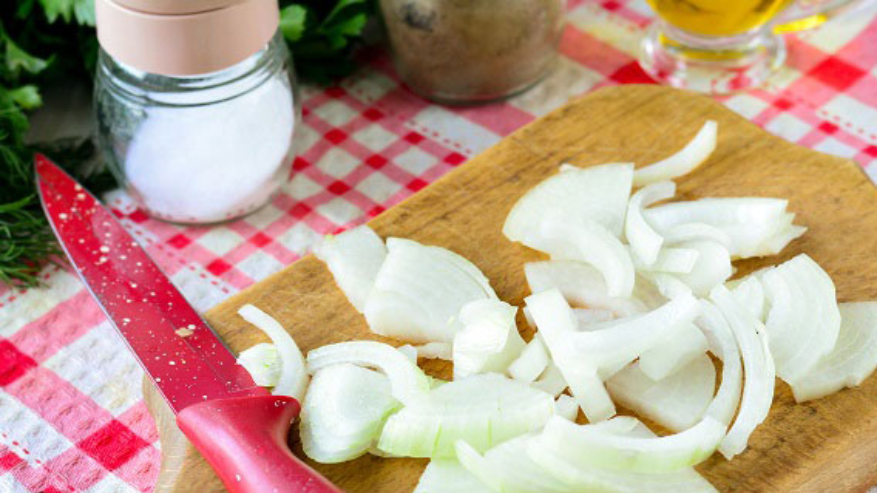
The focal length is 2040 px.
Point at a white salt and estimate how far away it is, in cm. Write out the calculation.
Position in the image: (212, 153)
Opposite edges: (133, 189), (294, 118)
Size in the image = √((294 − 133)² + (189 − 118)²) = 176 px
Actual size ≈ 6.2 cm
Depth = focal length × actual size ÷ size in the image = 2040 × 6.2 ÷ 176 = 71.9 cm
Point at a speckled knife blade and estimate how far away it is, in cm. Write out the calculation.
Position in the image: (138, 297)
Opposite edges: (36, 155), (218, 396)
Size in the image = √((218 − 36)² + (396 − 155)²) = 302 px
Actual size ≈ 9.7 cm
Depth = focal length × actual size ÷ size in the image = 2040 × 9.7 ÷ 302 = 65.5 cm
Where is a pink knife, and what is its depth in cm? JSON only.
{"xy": [272, 475], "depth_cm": 57.4}
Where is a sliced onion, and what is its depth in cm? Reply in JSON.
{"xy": [627, 482], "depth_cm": 59.5}
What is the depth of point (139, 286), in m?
0.666
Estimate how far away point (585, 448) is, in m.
0.591
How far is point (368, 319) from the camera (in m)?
0.660
